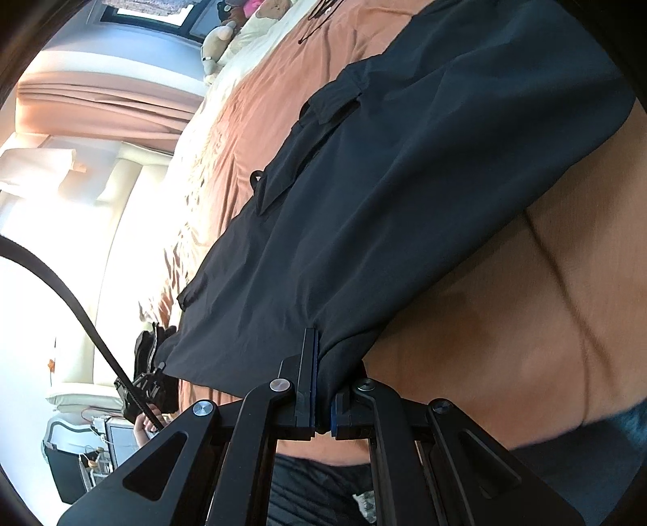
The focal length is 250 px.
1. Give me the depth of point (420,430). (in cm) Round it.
Approximately 6 cm.
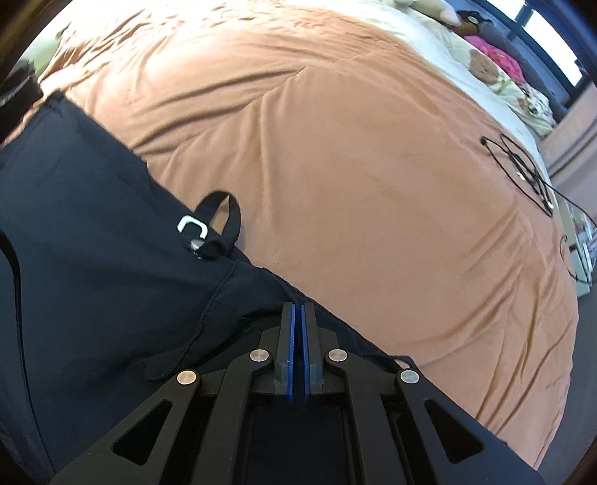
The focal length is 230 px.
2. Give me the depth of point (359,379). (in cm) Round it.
Approximately 7 cm.
